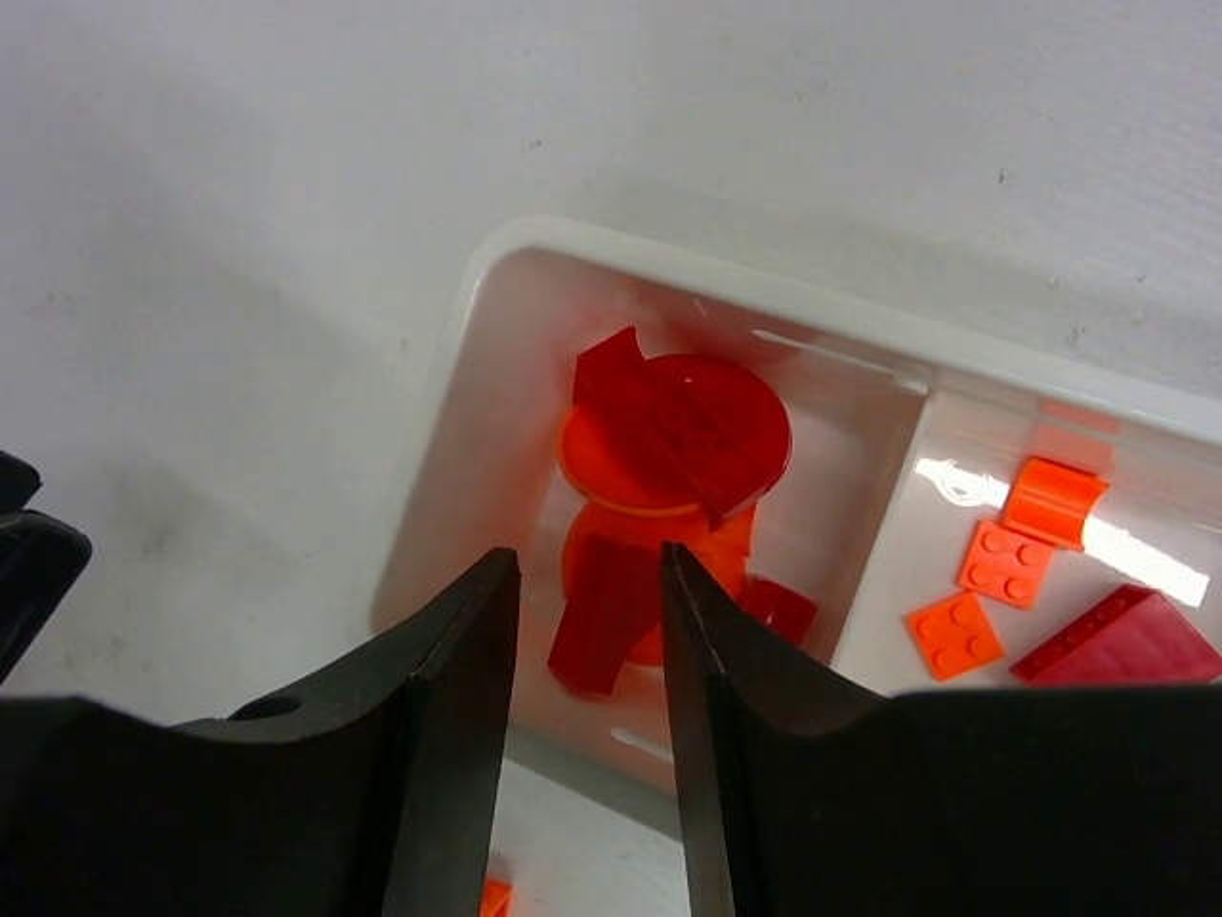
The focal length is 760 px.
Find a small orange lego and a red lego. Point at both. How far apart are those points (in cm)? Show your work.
Small orange lego: at (957, 640), depth ~ 17.0 cm
Red lego: at (787, 612), depth ~ 17.4 cm
Offset in the image plane ~ 3.8 cm
Depth offset = 17.4 - 17.0 = 0.4 cm
Straight-line distance = sqrt(offset in the image plane**2 + depth offset**2) = sqrt(3.8**2 + 0.4**2) = 3.8 cm
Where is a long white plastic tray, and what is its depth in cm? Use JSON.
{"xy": [919, 415], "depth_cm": 14.3}
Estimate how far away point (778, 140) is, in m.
0.194
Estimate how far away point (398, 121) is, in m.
0.223
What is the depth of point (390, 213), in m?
0.222
